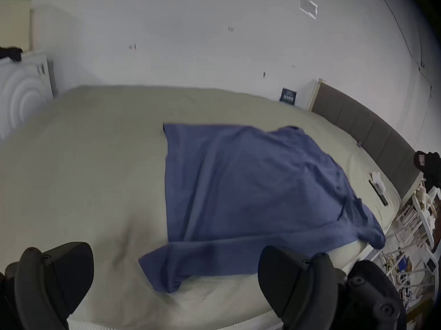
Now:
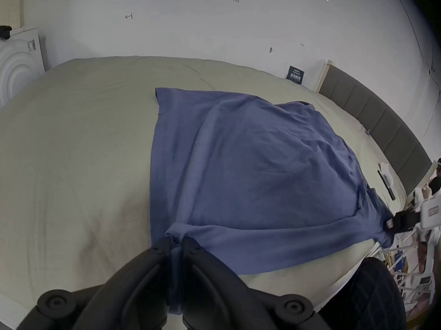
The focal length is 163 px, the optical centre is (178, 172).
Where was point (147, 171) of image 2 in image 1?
[163, 198]
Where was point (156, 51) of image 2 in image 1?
[159, 81]
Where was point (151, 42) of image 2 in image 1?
[153, 72]
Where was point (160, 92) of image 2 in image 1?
[168, 128]
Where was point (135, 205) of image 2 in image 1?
[156, 225]
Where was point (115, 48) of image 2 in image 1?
[120, 77]
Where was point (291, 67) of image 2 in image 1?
[284, 89]
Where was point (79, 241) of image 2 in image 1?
[111, 254]
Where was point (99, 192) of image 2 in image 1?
[124, 215]
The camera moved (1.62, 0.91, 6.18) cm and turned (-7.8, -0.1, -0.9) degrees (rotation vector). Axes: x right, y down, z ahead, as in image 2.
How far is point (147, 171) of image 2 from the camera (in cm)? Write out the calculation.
Same point in image 1: (163, 198)
Lens distortion: small
Without the rotation = (163, 198) rotated by (7.8, 0.1, 0.9) degrees = (163, 175)
Disparity in x = 163 - 147 = 16 px
Pixels from centre = 163 - 178 = -15 px
Depth = (focal length * move right - pixels from centre * move ahead) / disparity = (163 * 1.62 - (-15) * 6.18) / 16 = (264.06 - (-92.7)) / 16 = 356.76 / 16 = 22.3 cm
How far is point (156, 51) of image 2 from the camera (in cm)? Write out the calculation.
Same point in image 1: (159, 81)
Lens distortion: too large to triangulate
Estimated depth: about 85.2 cm
